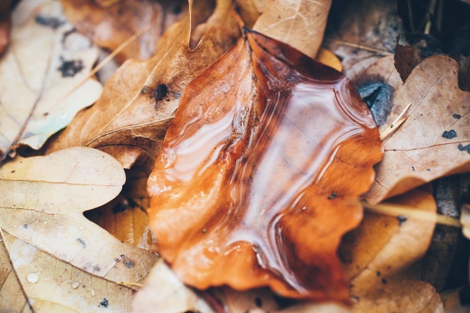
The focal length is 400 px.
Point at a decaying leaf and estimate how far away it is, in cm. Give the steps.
Pixel: (262, 173)
Edges: (236, 287), (292, 49)
Span in pixels = sqrt((292 - 236)^2 + (287 - 49)^2) = 244 px
Actual span: about 6.3 cm
Distance = focal length * actual span / span in pixels = 400 * 6.3 / 244 = 10.3 cm
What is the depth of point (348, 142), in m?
0.10
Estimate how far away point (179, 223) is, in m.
0.10
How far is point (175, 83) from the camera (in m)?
0.12
